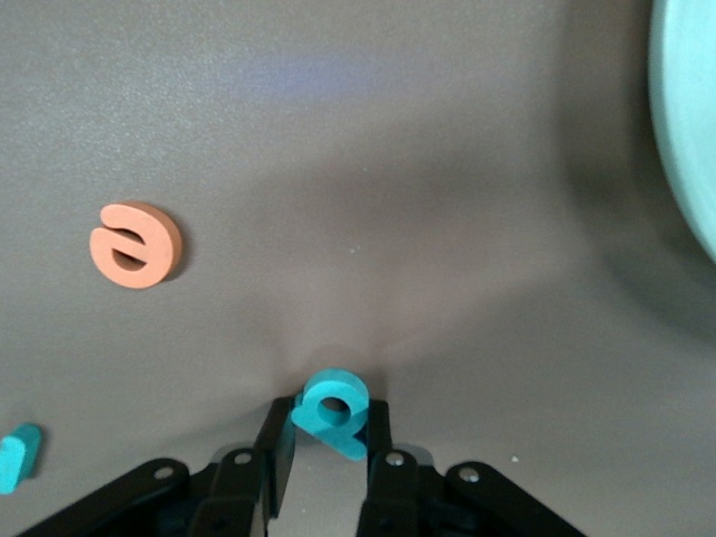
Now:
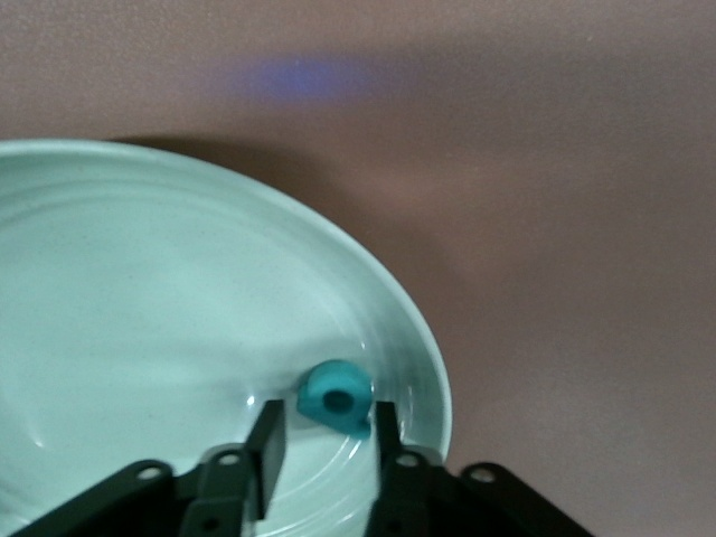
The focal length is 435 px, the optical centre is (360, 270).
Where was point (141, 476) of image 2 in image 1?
on the gripper
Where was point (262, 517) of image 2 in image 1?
on the gripper
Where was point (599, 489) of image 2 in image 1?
out of view
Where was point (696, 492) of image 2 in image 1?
out of view
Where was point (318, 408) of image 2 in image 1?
moved
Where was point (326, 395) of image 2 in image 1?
moved
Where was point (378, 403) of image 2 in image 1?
on the gripper
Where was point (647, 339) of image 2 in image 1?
out of view
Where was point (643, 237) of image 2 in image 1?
out of view
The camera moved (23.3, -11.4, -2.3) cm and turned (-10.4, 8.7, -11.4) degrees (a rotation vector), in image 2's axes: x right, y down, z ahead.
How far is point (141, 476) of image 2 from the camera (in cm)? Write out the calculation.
In image 1: it moves with the camera, so can't triangulate
Depth ≈ 10.8 cm
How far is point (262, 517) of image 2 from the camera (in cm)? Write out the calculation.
In image 1: it moves with the camera, so can't triangulate
Depth ≈ 12.6 cm
